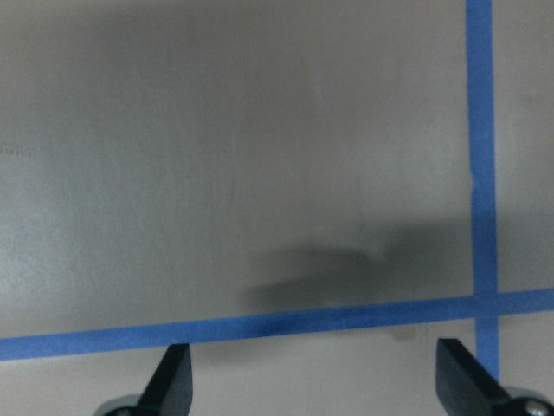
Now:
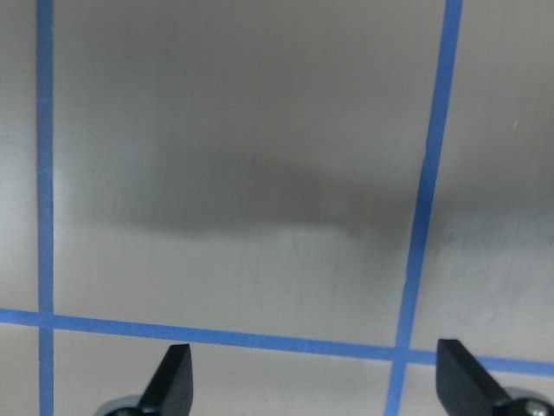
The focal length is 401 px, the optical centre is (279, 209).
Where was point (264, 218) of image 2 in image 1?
[227, 131]
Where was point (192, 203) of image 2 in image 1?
[109, 127]
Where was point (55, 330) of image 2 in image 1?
out of view
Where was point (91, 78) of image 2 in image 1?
out of view
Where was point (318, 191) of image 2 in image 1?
[304, 70]
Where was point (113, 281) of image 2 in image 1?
[14, 274]
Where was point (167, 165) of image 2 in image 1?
[58, 72]
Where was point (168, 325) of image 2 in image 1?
[112, 328]
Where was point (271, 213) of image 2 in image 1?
[236, 120]
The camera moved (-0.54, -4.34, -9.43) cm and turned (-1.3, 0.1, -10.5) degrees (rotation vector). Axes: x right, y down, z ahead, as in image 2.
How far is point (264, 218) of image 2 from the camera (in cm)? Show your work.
Match in image 1: (227, 131)
Lens distortion: small
With the camera's turn undone = (227, 131) rotated by (1.3, -0.1, 10.5) degrees = (242, 113)
Disparity in y = 113 − 218 = -105 px
Pixels from centre = 113 − 209 = -96 px
Depth = (focal length × move down − pixels from centre × move ahead) / disparity = (401 × (-4.34) − (-96) × (-9.43)) / (-105) = (-1740.34 − 905.28) / (-105) = -2645.62 / (-105) = 25.2 cm
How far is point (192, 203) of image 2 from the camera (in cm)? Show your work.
Match in image 1: (109, 127)
Lens distortion: small
With the camera's turn undone = (109, 127) rotated by (1.3, -0.1, 10.5) degrees = (126, 88)
Disparity in y = 88 − 203 = -115 px
Pixels from centre = 88 − 209 = -121 px
Depth = (focal length × move down − pixels from centre × move ahead) / disparity = (401 × (-4.34) − (-121) × (-9.43)) / (-115) = (-1740.34 − 1141.03) / (-115) = -2881.37 / (-115) = 25.1 cm
